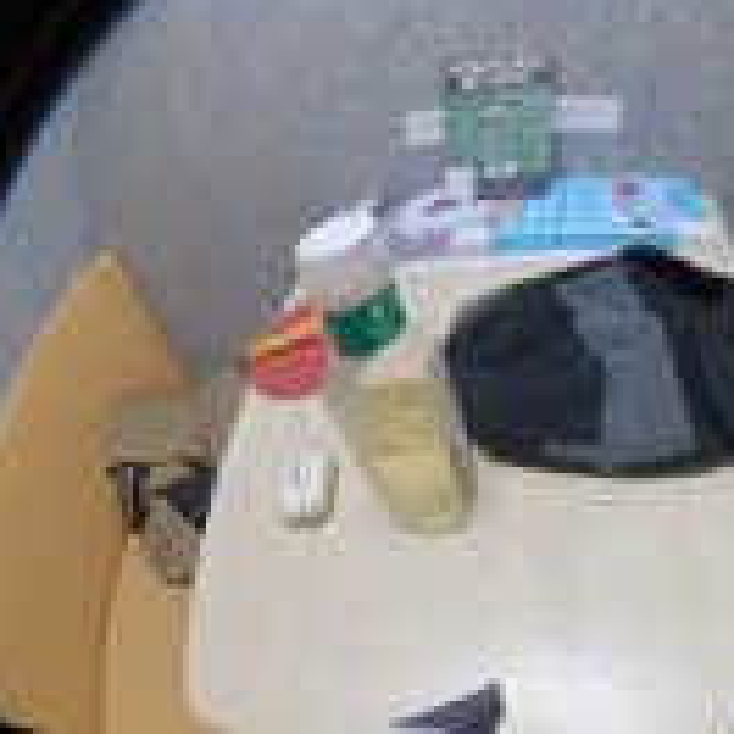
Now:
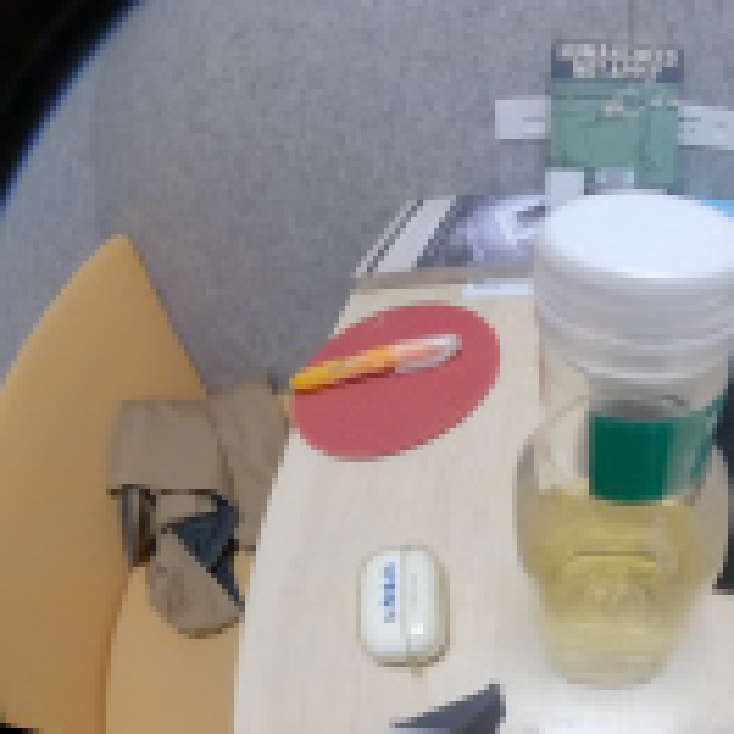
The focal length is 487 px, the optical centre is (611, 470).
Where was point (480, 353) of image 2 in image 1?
hidden
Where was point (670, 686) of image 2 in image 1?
[473, 532]
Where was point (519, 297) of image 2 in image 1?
[417, 274]
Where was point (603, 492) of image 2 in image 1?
[341, 354]
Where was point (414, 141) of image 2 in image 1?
[343, 155]
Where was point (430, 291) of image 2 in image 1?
hidden
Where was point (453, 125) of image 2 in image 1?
[372, 139]
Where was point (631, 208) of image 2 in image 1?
[336, 226]
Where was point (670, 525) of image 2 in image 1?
[378, 371]
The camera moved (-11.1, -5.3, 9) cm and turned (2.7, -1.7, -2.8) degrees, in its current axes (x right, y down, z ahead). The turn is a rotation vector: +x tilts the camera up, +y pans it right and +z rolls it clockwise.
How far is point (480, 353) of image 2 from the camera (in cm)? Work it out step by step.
Match in image 1: hidden, so can't triangulate
Depth ≈ 35.2 cm
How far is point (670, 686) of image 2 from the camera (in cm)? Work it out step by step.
Match in image 1: (473, 532)
Lens distortion: too large to triangulate
Depth ≈ 21.6 cm
